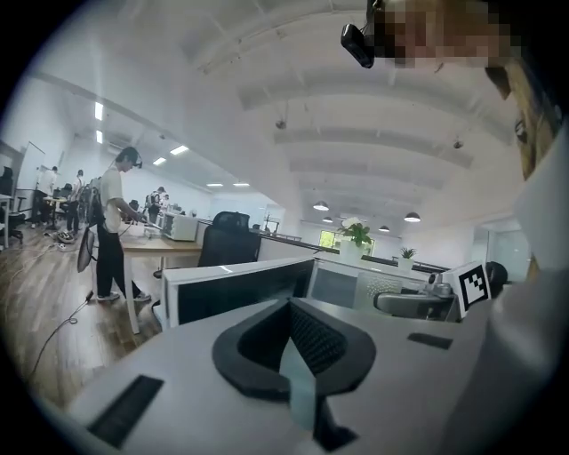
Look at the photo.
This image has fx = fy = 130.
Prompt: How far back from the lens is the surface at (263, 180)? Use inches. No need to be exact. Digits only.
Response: 149

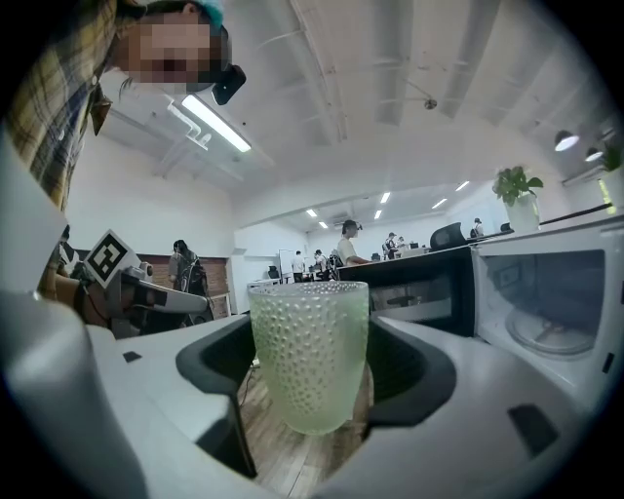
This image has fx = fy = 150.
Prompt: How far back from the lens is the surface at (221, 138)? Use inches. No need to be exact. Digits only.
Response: 76

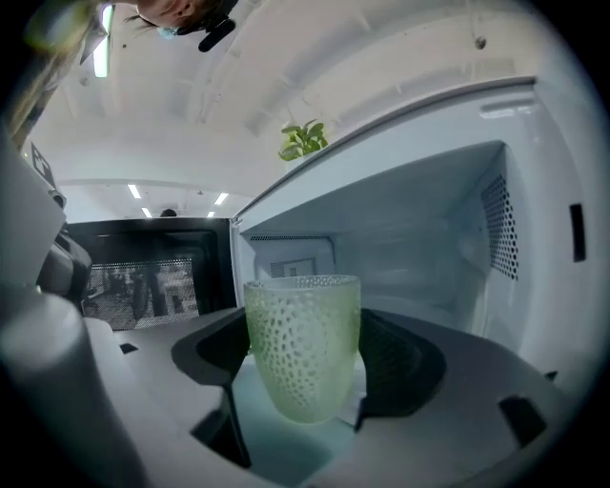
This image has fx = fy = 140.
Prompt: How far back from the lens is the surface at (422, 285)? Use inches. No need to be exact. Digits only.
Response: 10

